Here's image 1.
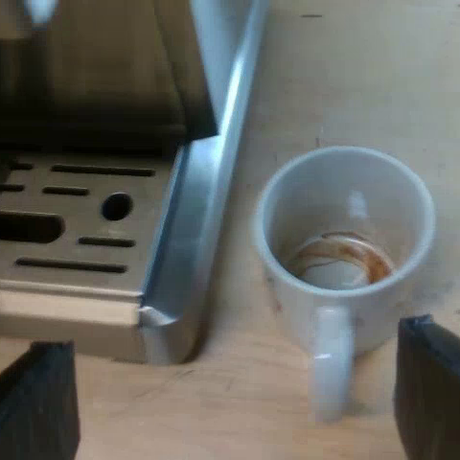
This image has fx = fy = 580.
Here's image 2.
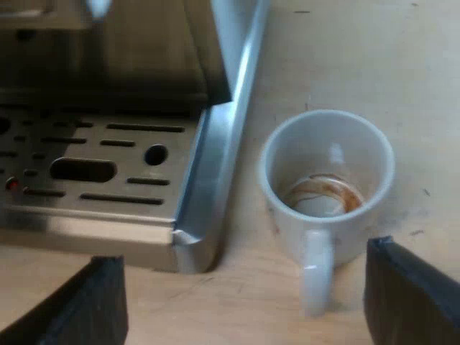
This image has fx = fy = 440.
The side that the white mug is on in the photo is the right.
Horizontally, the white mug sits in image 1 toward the right.
